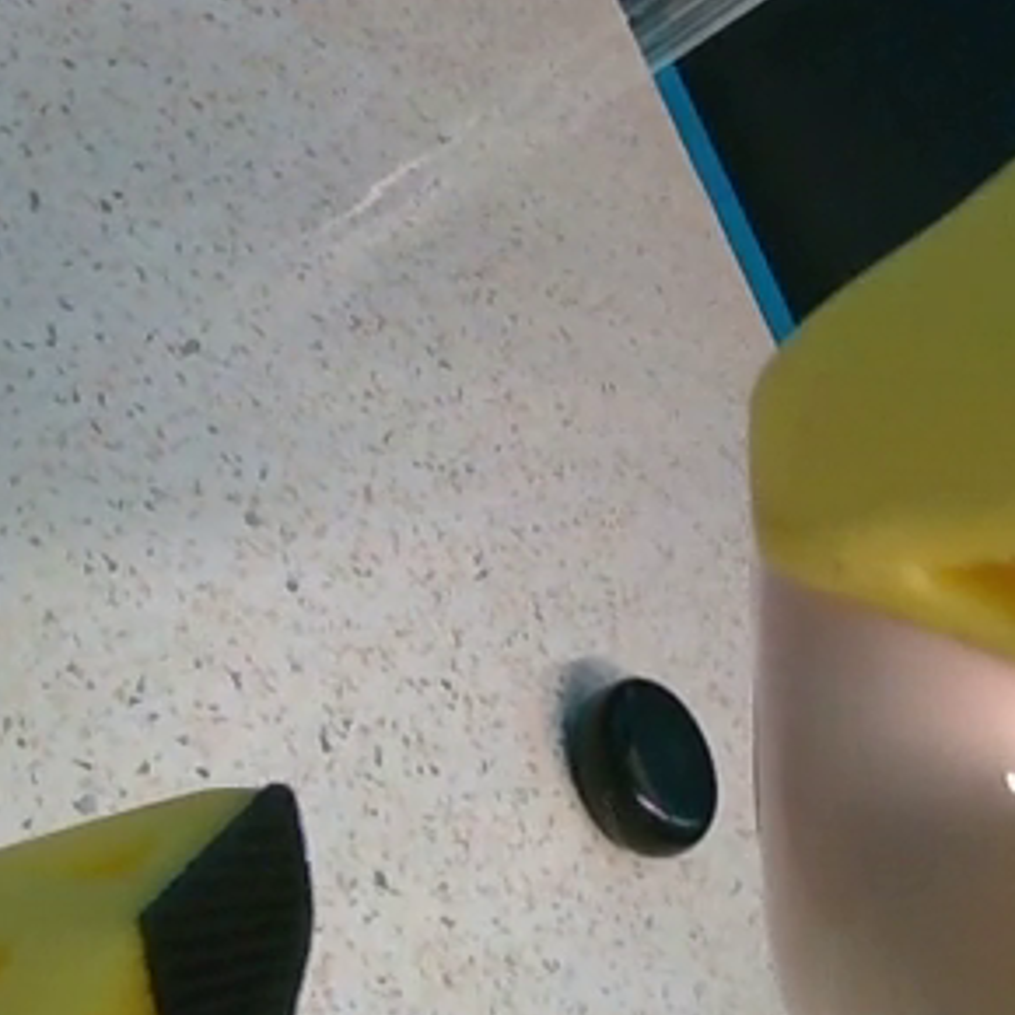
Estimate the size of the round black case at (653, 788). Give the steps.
True size ≈ 4.8 cm
Opposite edges: (603, 689), (685, 852)
Size in pixels = √((685 - 603)² + (852 - 689)²) = 182 px
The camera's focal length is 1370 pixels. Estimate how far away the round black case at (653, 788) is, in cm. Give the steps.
Depth = focal length × true size / size in pixels = 1370 × 4.8 / 182 = 36.1 cm
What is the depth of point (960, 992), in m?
0.079
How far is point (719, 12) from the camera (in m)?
0.774
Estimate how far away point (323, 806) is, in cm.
28.5
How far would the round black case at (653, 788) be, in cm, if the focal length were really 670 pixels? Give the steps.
Depth = focal length × true size / size in pixels = 670 × 4.8 / 182 = 17.7 cm
